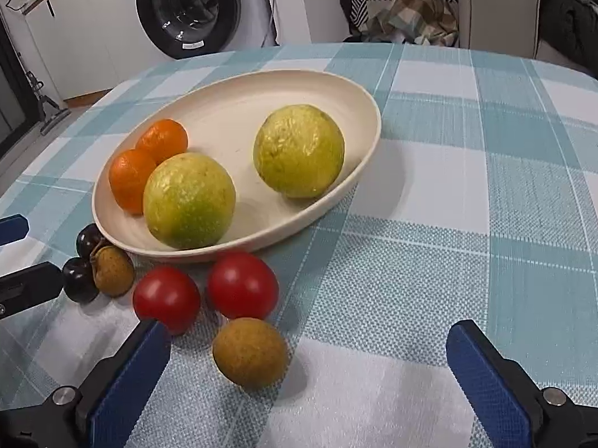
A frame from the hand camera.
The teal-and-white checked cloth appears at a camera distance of 0.181 m.
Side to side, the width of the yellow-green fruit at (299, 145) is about 0.051 m.
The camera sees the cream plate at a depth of 0.296 m.
